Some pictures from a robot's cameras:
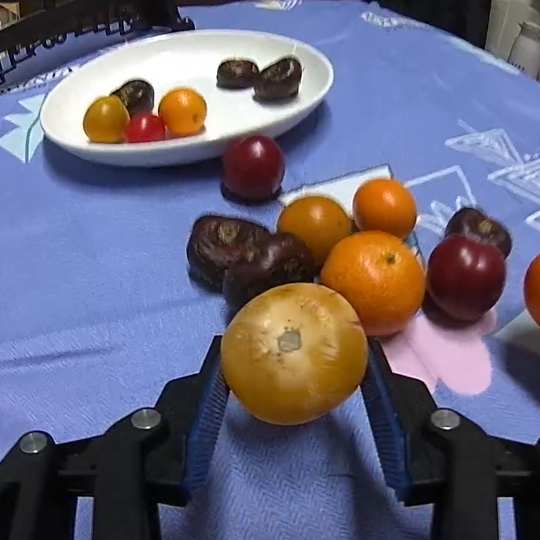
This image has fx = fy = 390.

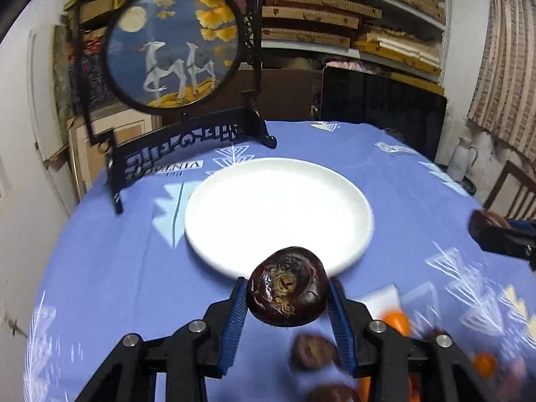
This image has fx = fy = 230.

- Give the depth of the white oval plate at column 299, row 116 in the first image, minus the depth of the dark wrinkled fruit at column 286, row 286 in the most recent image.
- 144 millimetres
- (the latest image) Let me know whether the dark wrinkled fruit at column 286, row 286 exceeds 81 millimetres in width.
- No
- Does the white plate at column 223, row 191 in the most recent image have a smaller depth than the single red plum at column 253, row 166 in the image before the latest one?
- No
